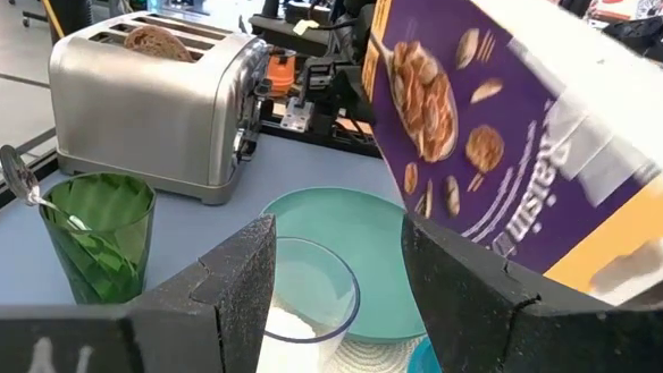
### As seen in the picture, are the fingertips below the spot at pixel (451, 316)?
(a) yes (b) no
(b) no

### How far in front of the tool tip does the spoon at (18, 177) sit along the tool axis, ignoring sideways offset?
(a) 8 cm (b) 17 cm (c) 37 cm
(b) 17 cm

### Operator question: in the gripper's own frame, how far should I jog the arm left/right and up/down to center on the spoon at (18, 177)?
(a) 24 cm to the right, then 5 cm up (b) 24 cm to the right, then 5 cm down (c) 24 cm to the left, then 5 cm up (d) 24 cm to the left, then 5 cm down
(d) 24 cm to the left, then 5 cm down

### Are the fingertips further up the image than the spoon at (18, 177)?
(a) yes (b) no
(b) no

